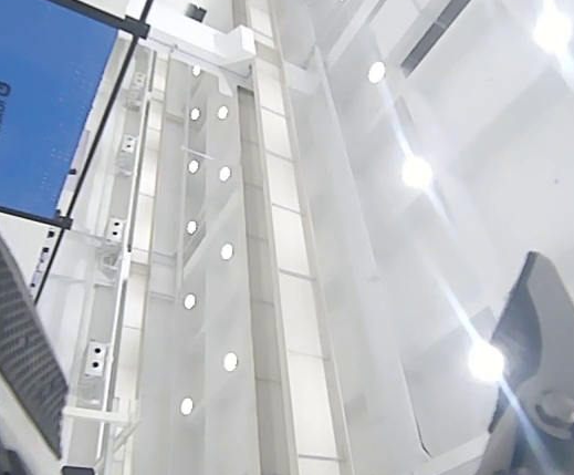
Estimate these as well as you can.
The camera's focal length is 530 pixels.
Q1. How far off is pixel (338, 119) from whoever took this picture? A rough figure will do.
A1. 652 centimeters.

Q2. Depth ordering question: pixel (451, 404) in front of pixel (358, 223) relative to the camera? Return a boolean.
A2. true

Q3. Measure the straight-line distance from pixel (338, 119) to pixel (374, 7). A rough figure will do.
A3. Approximately 136 centimeters.

